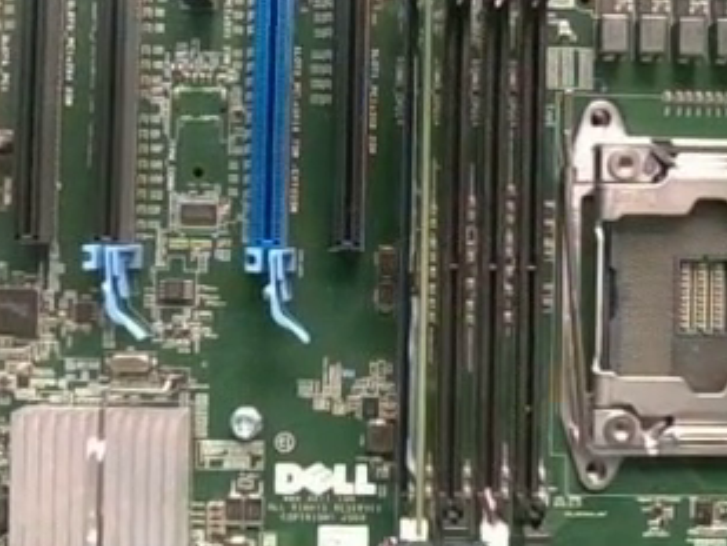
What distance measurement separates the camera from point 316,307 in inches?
9.86

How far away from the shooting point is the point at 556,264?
0.25 metres

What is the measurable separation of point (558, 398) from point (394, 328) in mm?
48

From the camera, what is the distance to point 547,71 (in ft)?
0.81

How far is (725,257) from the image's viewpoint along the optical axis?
247 mm

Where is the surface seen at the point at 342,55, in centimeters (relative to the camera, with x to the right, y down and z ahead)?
(-0.6, -5.8, 24.4)

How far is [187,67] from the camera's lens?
24.9 centimetres

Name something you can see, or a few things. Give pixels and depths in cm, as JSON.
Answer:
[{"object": "ram", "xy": [417, 238], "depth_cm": 24.4}, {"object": "CPU socket", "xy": [707, 285], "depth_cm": 24.9}]

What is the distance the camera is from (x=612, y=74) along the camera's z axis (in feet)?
0.81

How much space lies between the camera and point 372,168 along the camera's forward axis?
25.0cm

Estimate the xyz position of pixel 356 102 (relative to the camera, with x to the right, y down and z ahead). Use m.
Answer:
(-0.002, -0.045, 0.245)

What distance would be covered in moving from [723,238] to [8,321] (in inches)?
7.60

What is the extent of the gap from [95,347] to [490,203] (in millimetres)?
112

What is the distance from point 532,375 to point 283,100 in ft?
0.32

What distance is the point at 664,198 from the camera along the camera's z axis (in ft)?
0.79
